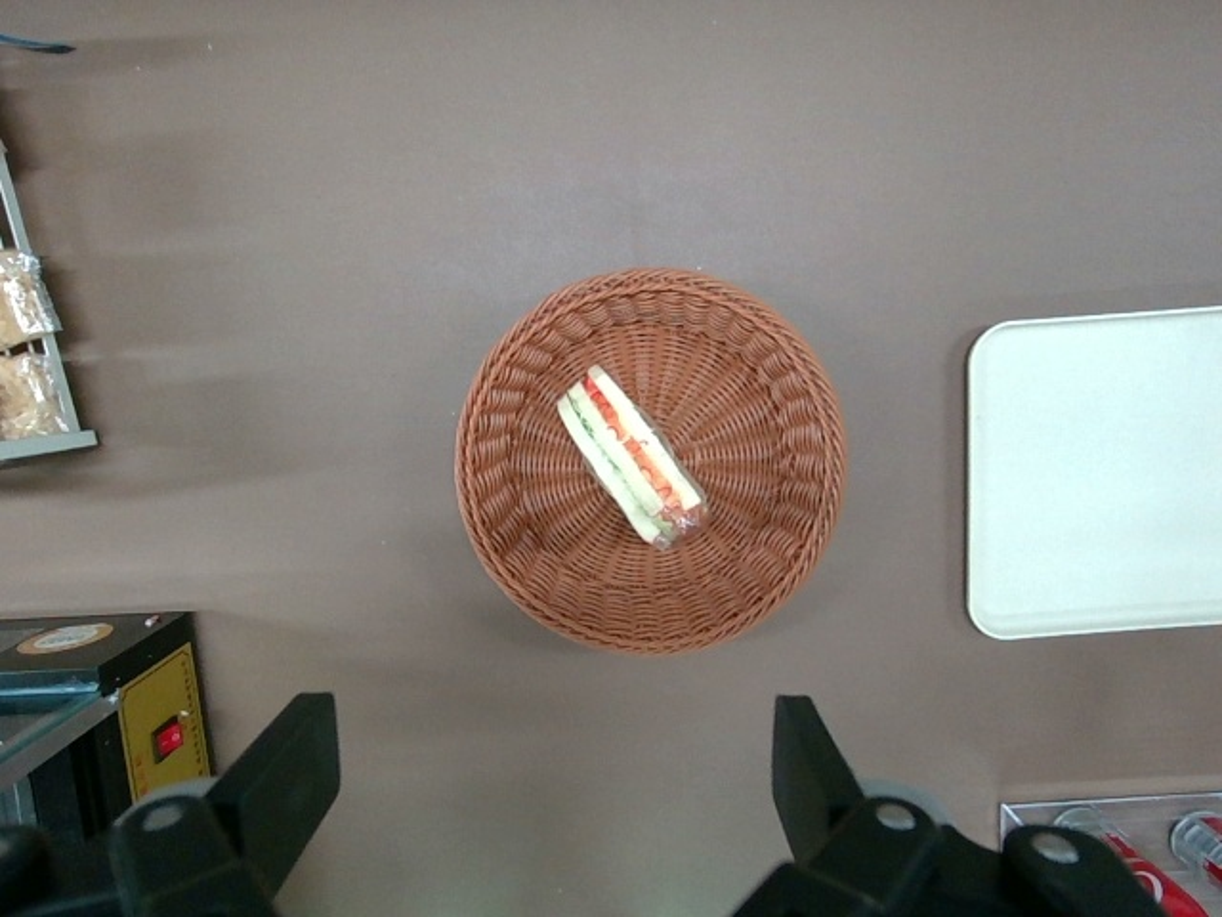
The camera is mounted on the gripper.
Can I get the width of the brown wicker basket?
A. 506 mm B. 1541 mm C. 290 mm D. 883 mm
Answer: C
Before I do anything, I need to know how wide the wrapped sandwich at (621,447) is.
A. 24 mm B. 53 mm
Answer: B
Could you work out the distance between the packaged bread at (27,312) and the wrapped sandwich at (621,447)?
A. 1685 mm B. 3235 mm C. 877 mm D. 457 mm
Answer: D
